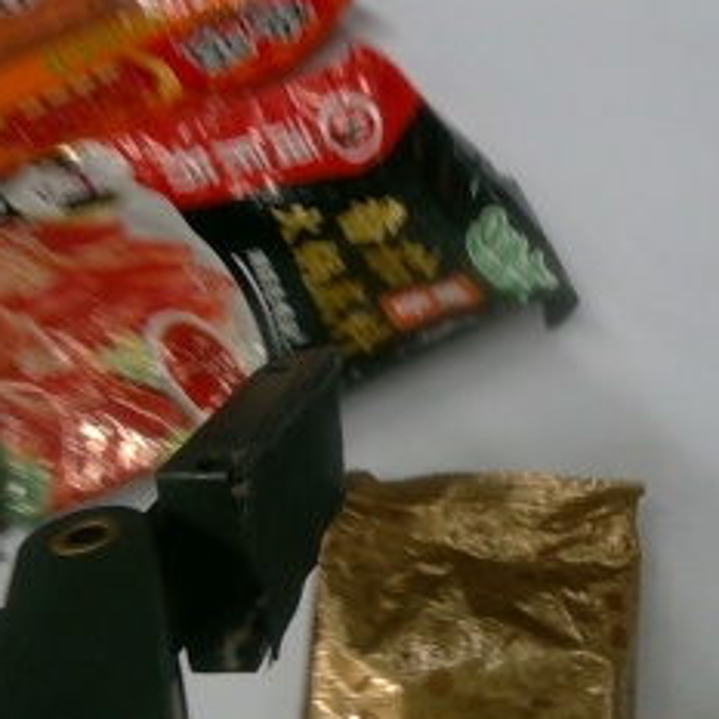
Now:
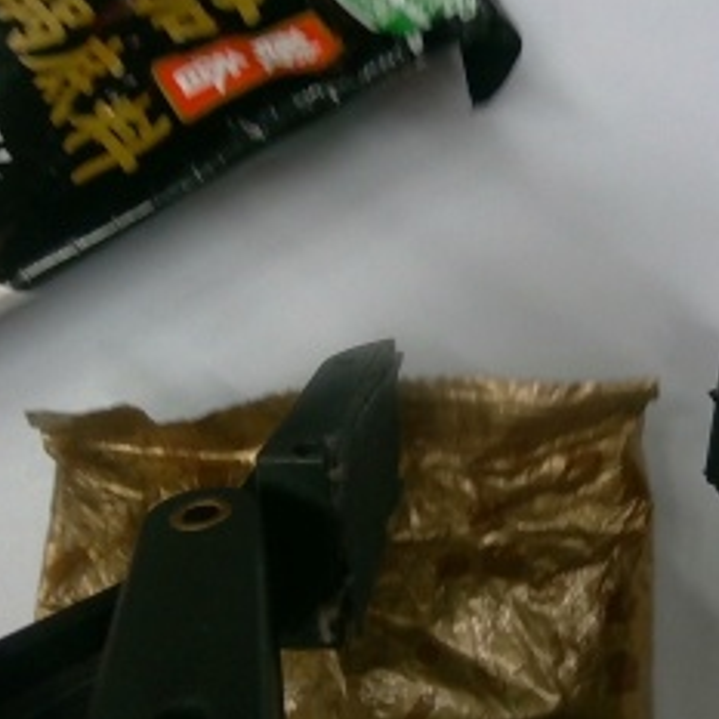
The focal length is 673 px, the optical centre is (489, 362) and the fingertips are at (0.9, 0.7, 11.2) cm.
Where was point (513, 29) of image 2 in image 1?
[575, 294]
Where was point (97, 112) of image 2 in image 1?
[349, 319]
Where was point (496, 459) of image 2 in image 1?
[553, 522]
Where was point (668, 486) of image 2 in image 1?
[651, 555]
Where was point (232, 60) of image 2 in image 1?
[423, 297]
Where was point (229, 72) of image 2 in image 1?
[422, 304]
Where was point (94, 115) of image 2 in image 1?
[347, 321]
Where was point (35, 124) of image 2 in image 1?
[316, 323]
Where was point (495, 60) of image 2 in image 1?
[561, 307]
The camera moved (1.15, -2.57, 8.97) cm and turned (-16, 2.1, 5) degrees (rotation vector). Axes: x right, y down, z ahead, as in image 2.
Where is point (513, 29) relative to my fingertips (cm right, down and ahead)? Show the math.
Same point in image 1: (575, 294)
Lens distortion: small
Without the rotation = (575, 294) rotated by (16, -2.1, -5) degrees = (540, 87)
Shift in y = 87 - 29 = 58 px
Pixels from centre = 87 - 362 = -275 px
Depth = (focal length · move down - pixels from centre · move ahead) / shift = (673 · (-2.57) - (-275) · 8.97) / 58 = (-1729.61 - (-2466.75)) / 58 = 737.14 / 58 = 12.7 cm
Right of the camera = (x - centre x) · depth / focal length = (513 - 489) · 12.7 / 673 = 0.5 cm
Down from the camera = (y - centre y) · depth / focal length = (29 - 362) · 12.7 / 673 = -6.3 cm
Offset = (right, down, depth) - fingertips = (0.5, -6.3, 12.7) - (0.9, 0.7, 11.2) = (-0.4, -7.0, 1.5) cm
Would the fingertips close on that exact spot? no
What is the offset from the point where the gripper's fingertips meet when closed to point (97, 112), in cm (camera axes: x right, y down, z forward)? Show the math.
Same point in image 1: (349, 319)
Lens distortion: small
Without the rotation = (349, 319) rotated by (16, -2.1, -5) degrees = (302, 135)
Shift in x = 302 - 97 = 205 px
Pixels from centre = 302 - 489 = -187 px
Depth = (focal length · move right - pixels from centre · move ahead) / shift = (673 · 1.15 - (-187) · 8.97) / 205 = (773.95 - (-1677.39)) / 205 = 2451.34 / 205 = 12.0 cm
Right of the camera = (x - centre x) · depth / focal length = (97 - 489) · 12.0 / 673 = -7.0 cm
Down from the camera = (y - centre y) · depth / focal length = (112 - 362) · 12.0 / 673 = -4.5 cm
Offset = (right, down, depth) - fingertips = (-7.0, -4.5, 12.0) - (0.9, 0.7, 11.2) = (-7.9, -5.2, 0.8) cm
Would the fingertips close on that exact spot? no
